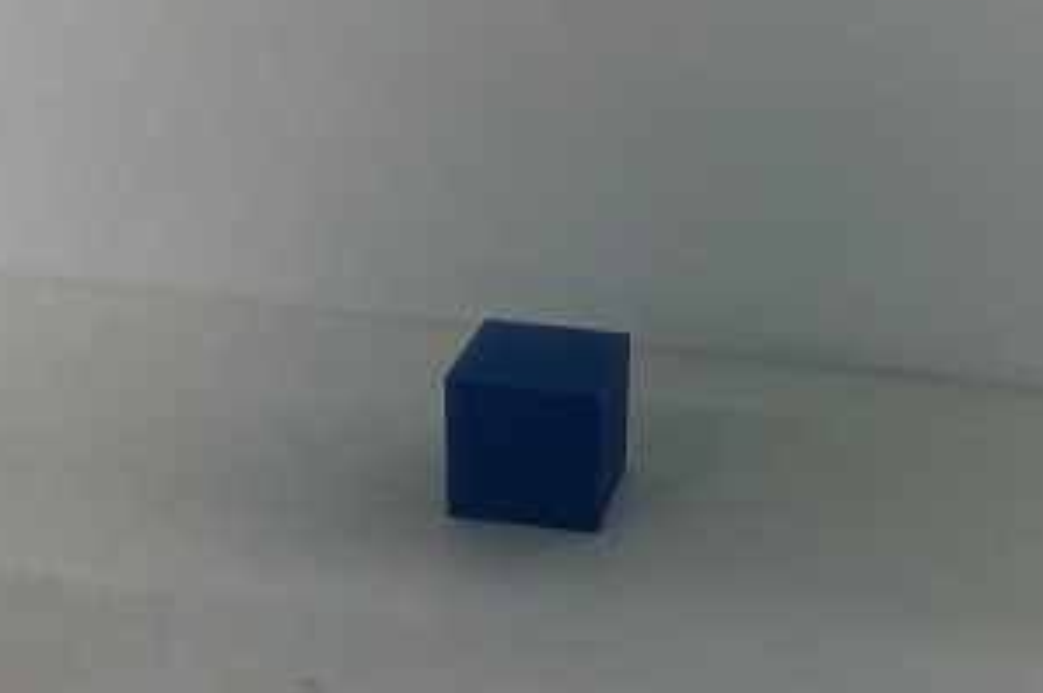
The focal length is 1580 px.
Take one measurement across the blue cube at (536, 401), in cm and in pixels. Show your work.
True size ~ 7.0 cm
Edges: (524, 524), (545, 326)
Apparent size = sqrt((545 - 524)**2 + (524 - 326)**2) = 199 px
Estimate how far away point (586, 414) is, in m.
0.497
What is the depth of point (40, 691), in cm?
42.1
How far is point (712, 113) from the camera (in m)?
0.625
